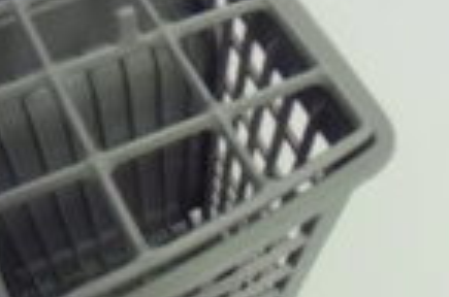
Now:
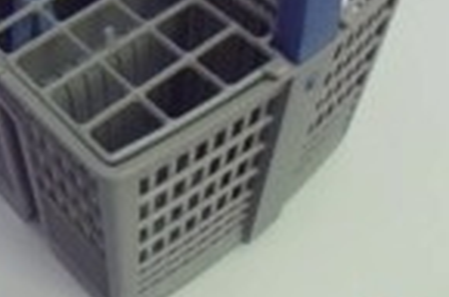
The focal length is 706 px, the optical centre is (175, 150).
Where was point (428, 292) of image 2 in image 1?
out of view
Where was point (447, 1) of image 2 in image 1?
out of view
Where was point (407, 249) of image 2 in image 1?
out of view
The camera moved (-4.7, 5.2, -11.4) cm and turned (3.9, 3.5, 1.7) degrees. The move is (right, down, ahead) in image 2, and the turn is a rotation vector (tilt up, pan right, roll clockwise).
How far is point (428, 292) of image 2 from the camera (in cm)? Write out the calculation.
Match in image 1: out of view, so can't triangulate
Depth ≈ 28.9 cm
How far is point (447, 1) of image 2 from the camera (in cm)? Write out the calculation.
Match in image 1: out of view, so can't triangulate
Depth ≈ 39.8 cm
